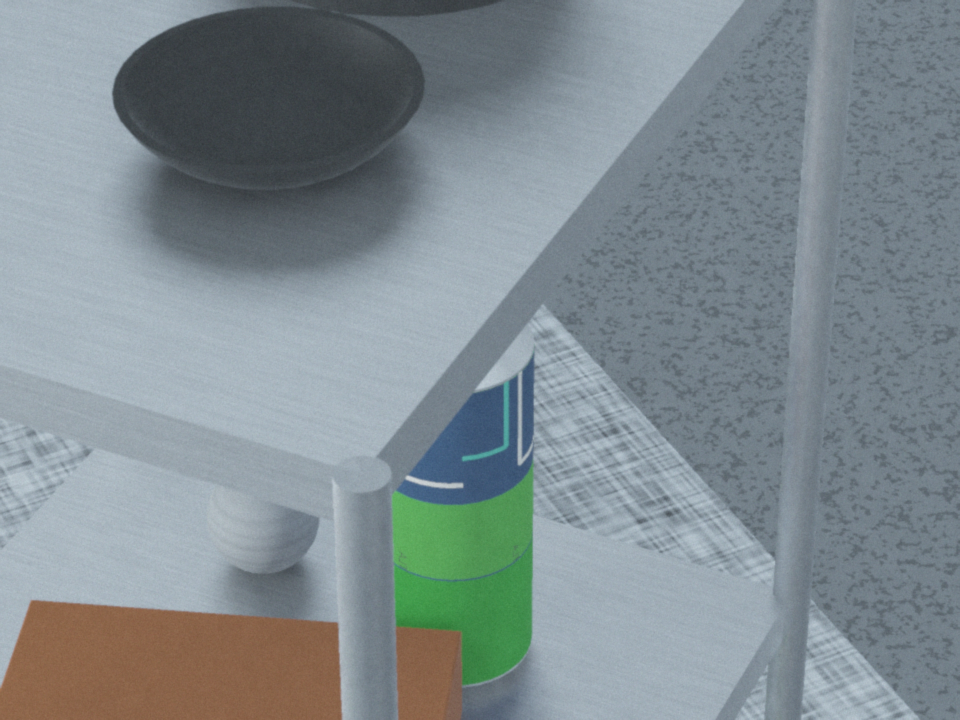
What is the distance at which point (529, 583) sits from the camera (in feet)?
3.49

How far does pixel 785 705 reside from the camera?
113.4 cm

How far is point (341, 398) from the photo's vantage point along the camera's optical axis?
73.8 centimetres

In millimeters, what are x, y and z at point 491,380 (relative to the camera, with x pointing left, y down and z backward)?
(-4, 6, -994)

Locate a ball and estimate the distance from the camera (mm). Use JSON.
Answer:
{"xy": [258, 531], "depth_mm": 1095}

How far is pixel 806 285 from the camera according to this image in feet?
3.36

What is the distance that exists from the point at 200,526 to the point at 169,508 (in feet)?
0.05

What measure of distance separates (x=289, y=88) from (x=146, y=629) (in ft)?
0.87

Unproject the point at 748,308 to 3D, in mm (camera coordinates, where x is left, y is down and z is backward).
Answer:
(-251, -48, -2949)

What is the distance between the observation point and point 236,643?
1036 millimetres

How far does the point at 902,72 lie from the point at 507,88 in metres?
2.48

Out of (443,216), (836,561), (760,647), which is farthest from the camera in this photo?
(836,561)

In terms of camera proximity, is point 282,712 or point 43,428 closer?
point 43,428

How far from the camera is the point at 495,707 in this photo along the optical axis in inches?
41.91

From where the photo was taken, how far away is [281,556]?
3.612 feet

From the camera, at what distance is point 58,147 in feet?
2.71

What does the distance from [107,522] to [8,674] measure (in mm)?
127

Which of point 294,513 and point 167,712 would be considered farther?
point 294,513
